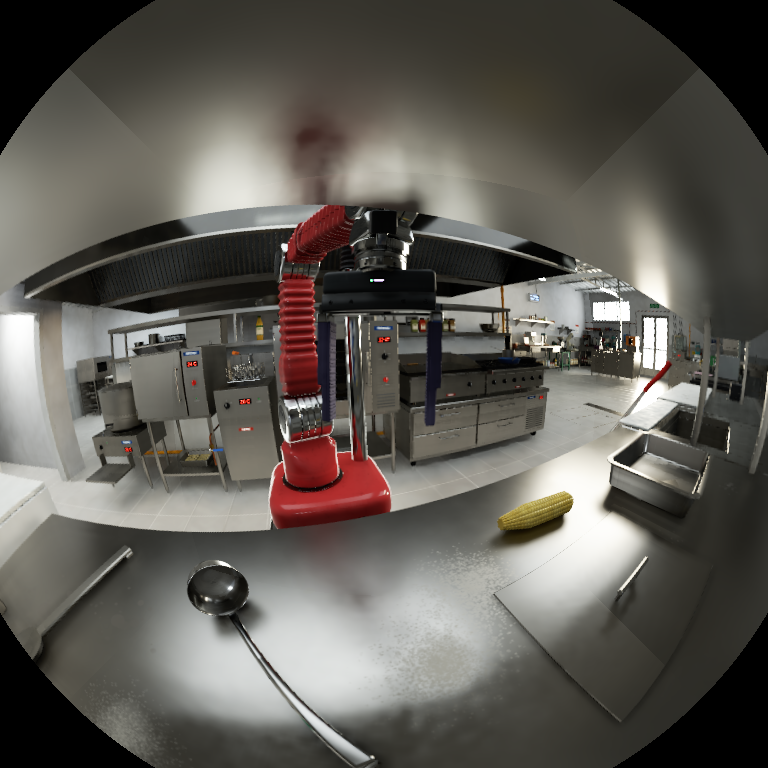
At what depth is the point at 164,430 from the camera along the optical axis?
2.176 meters

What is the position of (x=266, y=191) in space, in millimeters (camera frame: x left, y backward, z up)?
(78, -136, 128)

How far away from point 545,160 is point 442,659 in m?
0.437

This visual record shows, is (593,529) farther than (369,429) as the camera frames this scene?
No

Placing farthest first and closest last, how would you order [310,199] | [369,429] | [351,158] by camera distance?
[369,429] > [310,199] > [351,158]

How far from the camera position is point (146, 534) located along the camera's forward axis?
320 mm

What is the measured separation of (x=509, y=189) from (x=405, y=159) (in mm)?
78

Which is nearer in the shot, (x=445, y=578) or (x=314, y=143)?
(x=314, y=143)

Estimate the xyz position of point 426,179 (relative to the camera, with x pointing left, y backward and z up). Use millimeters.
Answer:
(-28, -138, 132)

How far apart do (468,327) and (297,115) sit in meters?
8.051

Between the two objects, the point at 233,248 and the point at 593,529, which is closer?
the point at 593,529

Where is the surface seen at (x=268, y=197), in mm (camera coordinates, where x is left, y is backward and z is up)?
(80, -144, 130)

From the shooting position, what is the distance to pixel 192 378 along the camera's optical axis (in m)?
1.666

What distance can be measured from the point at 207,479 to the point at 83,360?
5945 millimetres

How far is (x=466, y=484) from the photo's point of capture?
6.815ft

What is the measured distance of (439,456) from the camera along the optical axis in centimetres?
265.4

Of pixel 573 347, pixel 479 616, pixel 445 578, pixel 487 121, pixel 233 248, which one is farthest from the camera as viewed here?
pixel 573 347

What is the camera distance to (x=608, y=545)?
0.279 m

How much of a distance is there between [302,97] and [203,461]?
8.465 feet

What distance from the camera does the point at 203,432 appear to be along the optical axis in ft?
8.471

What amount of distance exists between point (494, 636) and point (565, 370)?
34.850 ft

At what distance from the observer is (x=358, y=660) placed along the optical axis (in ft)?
0.600

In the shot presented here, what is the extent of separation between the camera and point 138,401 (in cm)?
150.8
